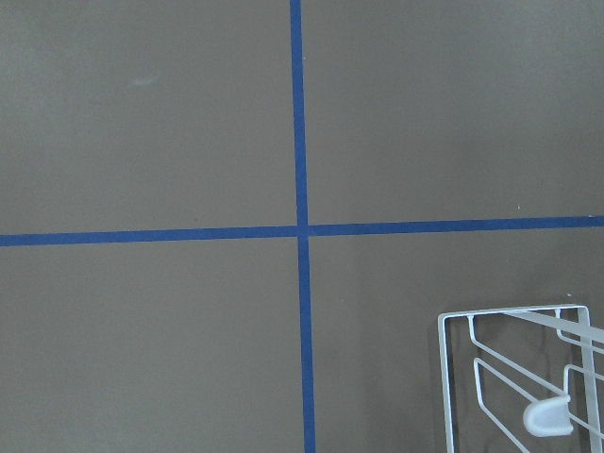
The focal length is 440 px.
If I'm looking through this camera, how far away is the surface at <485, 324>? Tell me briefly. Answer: Close to 39.9 centimeters.
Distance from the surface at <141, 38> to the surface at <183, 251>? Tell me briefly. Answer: My estimate is 20.5 centimeters.
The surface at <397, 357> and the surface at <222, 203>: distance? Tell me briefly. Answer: Approximately 21.3 centimeters.
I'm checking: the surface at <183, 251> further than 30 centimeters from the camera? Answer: Yep.
